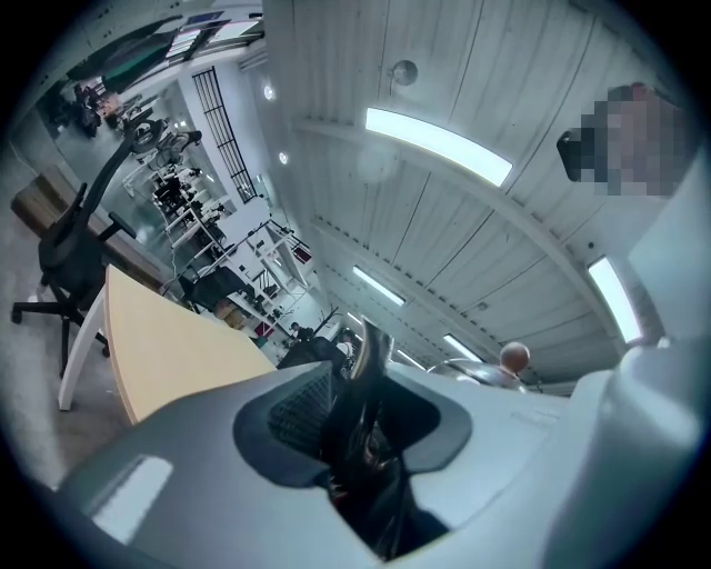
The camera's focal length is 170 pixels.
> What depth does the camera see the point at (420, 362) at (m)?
3.535
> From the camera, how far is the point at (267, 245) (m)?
1.939
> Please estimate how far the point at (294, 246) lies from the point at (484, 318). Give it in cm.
502.9
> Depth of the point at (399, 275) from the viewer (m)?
2.067
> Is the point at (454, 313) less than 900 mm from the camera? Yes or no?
No.
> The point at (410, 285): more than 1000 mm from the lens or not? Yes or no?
Yes.
